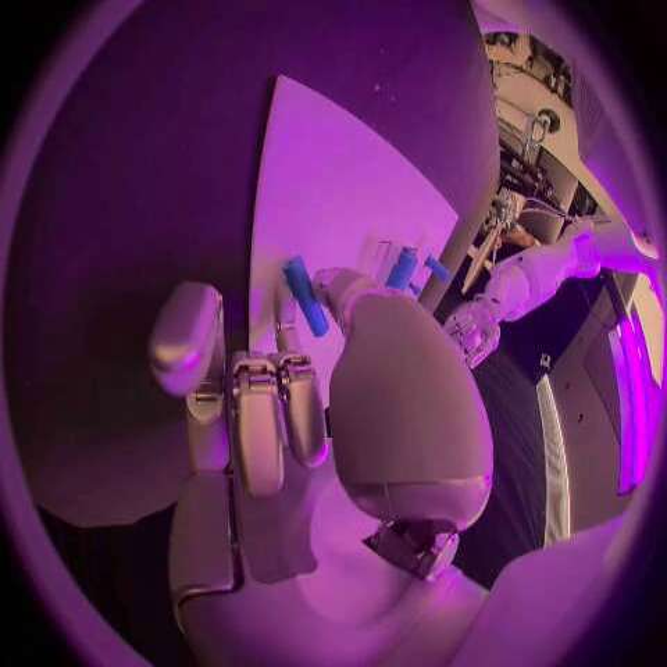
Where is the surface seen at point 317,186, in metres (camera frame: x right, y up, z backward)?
(-0.008, 0.073, -0.104)

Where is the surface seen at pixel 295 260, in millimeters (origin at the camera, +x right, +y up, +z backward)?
(-24, 39, -122)

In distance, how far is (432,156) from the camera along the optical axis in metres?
0.155

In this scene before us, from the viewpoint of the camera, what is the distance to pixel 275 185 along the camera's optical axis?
0.087 m

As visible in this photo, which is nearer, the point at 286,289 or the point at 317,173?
the point at 317,173

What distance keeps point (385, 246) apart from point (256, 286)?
126 mm

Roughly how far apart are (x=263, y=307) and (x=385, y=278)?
13.9cm

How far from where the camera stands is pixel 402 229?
195 millimetres

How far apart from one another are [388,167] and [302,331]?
0.467ft

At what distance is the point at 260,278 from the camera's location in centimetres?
11.6

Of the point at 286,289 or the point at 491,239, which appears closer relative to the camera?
the point at 286,289

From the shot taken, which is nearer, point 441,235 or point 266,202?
point 266,202

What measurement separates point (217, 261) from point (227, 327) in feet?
0.136

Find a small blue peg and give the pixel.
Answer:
(306, 295)

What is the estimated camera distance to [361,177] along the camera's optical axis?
0.120 metres

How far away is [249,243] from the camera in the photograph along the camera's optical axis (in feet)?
0.328

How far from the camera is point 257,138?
0.068 m

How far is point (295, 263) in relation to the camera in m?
0.120
